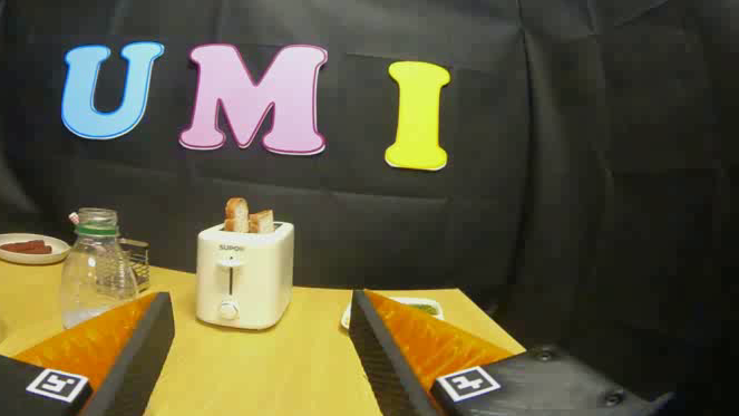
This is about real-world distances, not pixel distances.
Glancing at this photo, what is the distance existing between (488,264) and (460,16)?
737mm

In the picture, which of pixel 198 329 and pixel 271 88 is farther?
pixel 271 88

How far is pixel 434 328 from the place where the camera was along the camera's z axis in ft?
0.410

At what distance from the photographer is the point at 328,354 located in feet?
1.423

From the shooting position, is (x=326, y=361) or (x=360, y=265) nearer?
(x=326, y=361)

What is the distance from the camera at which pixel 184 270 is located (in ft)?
2.579

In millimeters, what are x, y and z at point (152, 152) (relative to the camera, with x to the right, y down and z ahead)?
(-518, -143, 757)

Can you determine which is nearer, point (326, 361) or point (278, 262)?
point (326, 361)

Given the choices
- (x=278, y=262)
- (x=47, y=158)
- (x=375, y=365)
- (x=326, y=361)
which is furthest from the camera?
(x=47, y=158)

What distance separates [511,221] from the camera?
89.2cm

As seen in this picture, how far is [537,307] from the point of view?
0.851 metres

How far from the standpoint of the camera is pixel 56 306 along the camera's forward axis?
382mm

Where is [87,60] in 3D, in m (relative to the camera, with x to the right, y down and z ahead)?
(-0.767, -0.454, 0.708)

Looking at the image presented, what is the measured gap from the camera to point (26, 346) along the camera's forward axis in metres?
0.250

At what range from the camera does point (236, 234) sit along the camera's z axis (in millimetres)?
475

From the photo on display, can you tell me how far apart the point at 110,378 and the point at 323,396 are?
12.19 inches

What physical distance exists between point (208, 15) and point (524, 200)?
993mm

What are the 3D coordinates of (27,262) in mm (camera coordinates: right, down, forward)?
(-659, 172, 491)

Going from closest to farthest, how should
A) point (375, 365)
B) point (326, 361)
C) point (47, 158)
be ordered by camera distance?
point (375, 365)
point (326, 361)
point (47, 158)

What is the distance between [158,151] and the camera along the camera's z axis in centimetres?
75.8

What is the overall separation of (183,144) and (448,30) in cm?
75.9

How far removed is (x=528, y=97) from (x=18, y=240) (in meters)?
1.352

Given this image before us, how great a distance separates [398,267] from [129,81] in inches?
33.96
